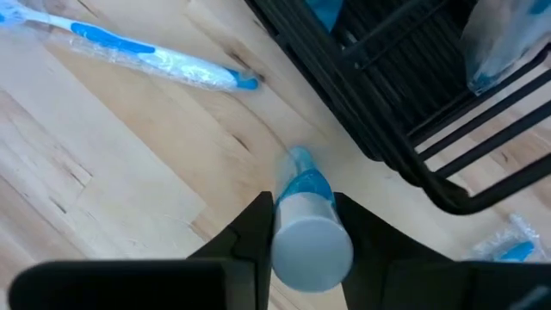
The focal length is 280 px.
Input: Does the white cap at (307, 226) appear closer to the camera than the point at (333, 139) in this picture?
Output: Yes
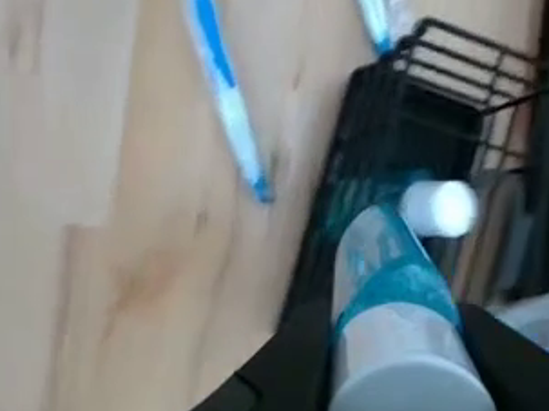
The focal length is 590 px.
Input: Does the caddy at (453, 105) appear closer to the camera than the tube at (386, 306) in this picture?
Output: No
